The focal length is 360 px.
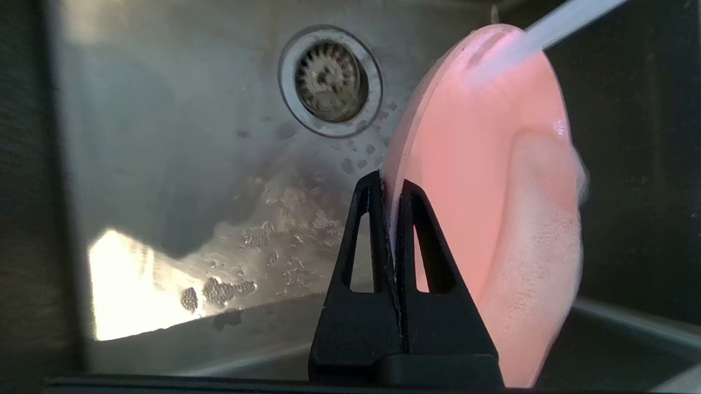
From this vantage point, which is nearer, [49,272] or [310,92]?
[49,272]

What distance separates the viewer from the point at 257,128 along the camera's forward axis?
0.350 metres

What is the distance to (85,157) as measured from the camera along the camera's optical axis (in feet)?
0.910

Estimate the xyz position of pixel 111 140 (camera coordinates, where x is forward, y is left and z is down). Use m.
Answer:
(0.288, 0.195, -0.050)

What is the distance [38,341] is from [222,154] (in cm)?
18.9

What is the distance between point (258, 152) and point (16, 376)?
0.231 meters

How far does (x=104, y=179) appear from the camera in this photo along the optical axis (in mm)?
283

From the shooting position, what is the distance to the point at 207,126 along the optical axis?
0.328m

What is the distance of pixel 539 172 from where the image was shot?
0.671 ft

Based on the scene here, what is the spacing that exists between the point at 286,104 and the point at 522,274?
268 millimetres

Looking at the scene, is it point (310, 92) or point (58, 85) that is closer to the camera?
point (58, 85)

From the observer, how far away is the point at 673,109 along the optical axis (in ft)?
1.036

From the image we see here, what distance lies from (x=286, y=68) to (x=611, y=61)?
1.065 feet

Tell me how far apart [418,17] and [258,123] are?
22.5 centimetres

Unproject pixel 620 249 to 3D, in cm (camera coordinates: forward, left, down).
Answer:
(36.3, -27.4, 4.9)

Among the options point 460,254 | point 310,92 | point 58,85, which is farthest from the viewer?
point 310,92

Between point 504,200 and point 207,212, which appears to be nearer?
point 504,200

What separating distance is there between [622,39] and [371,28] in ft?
0.812

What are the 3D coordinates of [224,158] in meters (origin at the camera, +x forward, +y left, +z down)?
(0.334, 0.120, -0.041)

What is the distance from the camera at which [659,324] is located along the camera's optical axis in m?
0.339

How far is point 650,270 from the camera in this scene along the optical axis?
34.3cm

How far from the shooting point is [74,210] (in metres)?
0.268

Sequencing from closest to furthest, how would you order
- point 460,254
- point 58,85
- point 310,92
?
point 460,254 → point 58,85 → point 310,92
